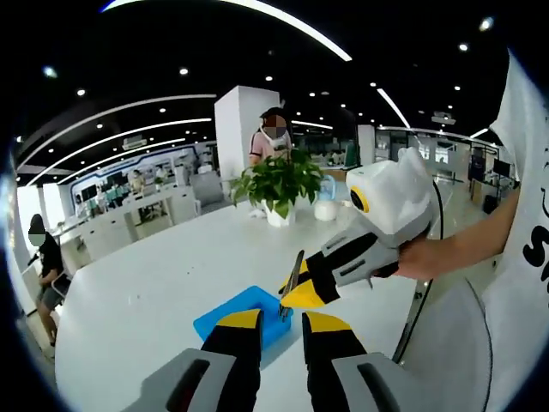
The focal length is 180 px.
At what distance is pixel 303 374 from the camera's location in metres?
0.226

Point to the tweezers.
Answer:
[294,270]

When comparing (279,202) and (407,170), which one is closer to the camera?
(407,170)

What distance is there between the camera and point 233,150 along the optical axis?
113.62 inches

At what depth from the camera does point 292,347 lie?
0.285 m

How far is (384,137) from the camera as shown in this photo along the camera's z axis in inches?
186.98

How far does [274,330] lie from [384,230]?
270mm

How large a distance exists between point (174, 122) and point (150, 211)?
2.361m

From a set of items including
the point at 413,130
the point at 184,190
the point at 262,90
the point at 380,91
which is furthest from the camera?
the point at 413,130

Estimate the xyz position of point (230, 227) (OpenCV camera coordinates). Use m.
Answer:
(-0.262, 0.032, 0.856)

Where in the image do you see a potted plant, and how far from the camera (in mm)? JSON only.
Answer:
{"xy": [278, 184], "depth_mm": 655}

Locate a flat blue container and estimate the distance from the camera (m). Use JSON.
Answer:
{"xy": [244, 301], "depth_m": 0.370}

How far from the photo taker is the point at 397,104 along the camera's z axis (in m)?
3.273

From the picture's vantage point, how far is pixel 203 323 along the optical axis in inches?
11.69

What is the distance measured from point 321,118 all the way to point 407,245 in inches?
225.48

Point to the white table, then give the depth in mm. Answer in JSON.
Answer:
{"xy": [154, 283], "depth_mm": 465}

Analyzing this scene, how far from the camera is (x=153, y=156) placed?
13.502ft

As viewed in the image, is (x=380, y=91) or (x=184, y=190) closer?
(x=184, y=190)

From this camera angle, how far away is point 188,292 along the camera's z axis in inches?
17.32

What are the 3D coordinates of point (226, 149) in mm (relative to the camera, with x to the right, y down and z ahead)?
(-1063, -1311, 3020)

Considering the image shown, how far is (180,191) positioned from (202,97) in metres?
2.222
